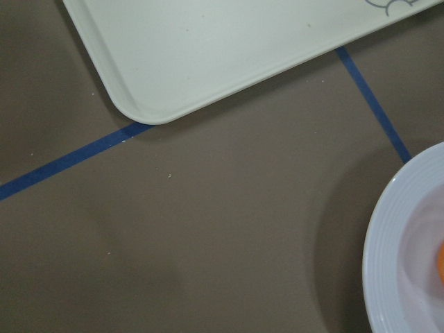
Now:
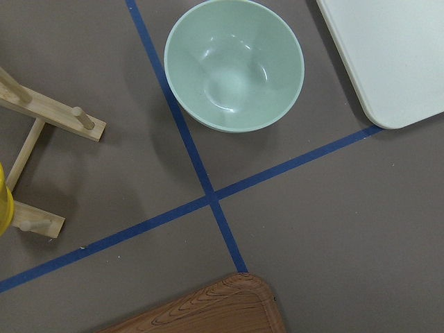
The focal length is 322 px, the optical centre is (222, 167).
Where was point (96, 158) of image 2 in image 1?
out of view
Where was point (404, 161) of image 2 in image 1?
[189, 169]
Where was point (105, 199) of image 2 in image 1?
out of view
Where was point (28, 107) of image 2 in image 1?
out of view
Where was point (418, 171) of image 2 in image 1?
[212, 181]
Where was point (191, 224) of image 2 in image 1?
out of view
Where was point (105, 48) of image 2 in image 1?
out of view
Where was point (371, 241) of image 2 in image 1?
[135, 294]
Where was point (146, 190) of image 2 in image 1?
out of view
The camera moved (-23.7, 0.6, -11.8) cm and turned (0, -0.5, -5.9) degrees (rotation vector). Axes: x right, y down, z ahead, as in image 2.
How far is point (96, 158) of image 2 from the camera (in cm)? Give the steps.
In image 1: out of view, so can't triangulate
Estimated depth ≈ 32.8 cm
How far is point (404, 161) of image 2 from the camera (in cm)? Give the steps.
In image 1: (189, 169)
Lens distortion: small
Without the rotation = (189, 169) rotated by (0, 0.5, 5.9) degrees = (192, 166)
Parallax in x = 192 - 404 = -212 px
Pixels from centre = 192 - 222 = -30 px
Depth = (focal length * move right - pixels from centre * move ahead) / parallax = (322 * (-23.7) - (-30) * (-11.8)) / (-212) = (-7631.4 - 354) / (-212) = -7985.4 / (-212) = 37.7 cm
